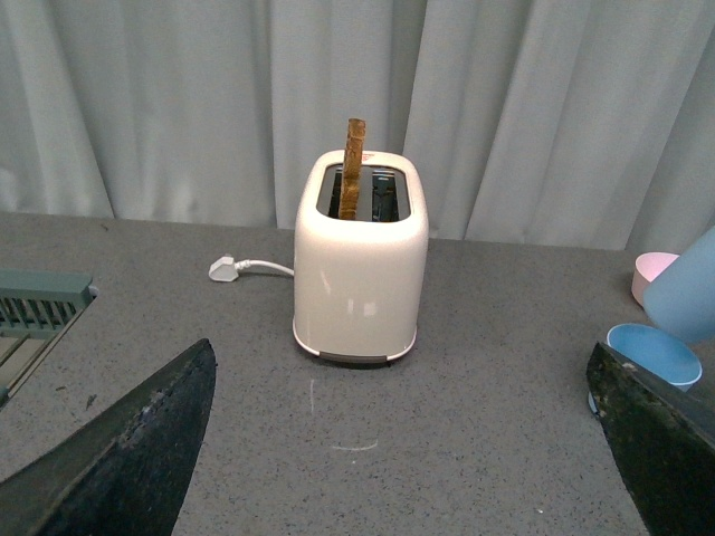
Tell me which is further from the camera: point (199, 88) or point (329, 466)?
point (199, 88)

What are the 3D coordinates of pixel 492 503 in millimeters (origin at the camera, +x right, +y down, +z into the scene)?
(110, 187, 361)

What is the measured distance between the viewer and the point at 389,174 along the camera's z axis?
51.4cm

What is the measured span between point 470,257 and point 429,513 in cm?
41.3

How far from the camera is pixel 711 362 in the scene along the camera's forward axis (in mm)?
510

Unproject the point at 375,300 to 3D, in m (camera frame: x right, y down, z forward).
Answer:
(0.018, 0.025, 0.422)

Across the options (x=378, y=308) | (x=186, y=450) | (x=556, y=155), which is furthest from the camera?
(x=556, y=155)

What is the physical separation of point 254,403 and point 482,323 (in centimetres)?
28.9

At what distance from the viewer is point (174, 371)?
0.084 meters

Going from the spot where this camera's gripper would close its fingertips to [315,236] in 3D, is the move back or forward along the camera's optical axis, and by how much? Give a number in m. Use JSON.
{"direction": "forward", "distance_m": 0.296}

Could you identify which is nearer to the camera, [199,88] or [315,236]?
[315,236]

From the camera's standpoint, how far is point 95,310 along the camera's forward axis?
1.759 ft

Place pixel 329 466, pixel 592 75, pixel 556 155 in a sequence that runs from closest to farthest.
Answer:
pixel 329 466 → pixel 592 75 → pixel 556 155

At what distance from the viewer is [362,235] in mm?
392

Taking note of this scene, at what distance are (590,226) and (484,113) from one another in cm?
25.4

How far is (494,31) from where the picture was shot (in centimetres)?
56.7

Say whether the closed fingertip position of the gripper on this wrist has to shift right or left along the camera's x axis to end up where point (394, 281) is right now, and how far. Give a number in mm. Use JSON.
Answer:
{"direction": "right", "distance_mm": 25}

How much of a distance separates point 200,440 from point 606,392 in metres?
0.084

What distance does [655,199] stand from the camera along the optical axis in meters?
0.689

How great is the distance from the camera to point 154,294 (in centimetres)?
56.8

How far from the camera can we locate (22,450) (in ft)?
1.240

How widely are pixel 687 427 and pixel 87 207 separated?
2.716ft

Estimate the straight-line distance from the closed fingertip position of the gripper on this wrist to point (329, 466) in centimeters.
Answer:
31.5

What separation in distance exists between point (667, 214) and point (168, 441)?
81.6 centimetres

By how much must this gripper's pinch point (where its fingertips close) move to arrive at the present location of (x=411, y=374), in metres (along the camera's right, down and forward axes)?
(0.048, 0.088, 0.371)

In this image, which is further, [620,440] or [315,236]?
[315,236]

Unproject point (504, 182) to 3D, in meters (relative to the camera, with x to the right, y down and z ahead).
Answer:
(0.218, -0.136, 0.657)
